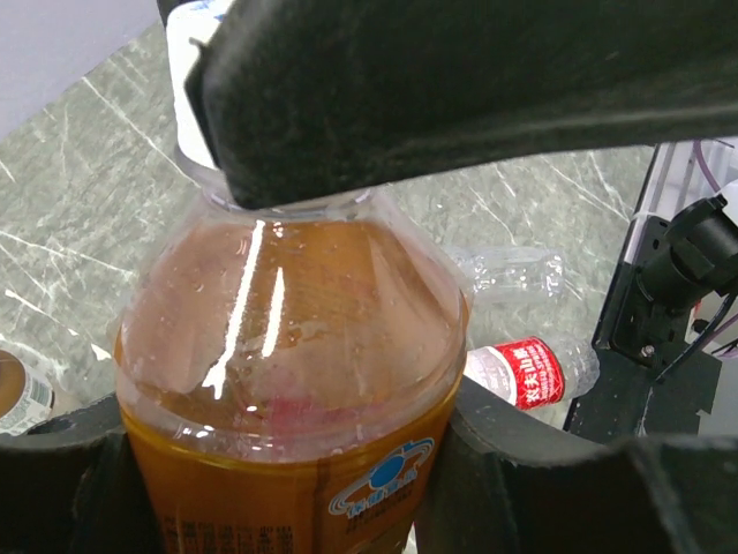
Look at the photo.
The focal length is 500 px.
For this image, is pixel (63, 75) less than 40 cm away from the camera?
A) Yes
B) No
B)
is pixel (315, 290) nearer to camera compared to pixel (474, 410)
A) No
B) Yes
B)
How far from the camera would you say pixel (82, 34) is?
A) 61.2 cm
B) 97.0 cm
A)
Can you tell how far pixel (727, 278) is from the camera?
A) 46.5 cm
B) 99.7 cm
A)
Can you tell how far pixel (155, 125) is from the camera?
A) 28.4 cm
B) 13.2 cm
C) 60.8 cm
C)
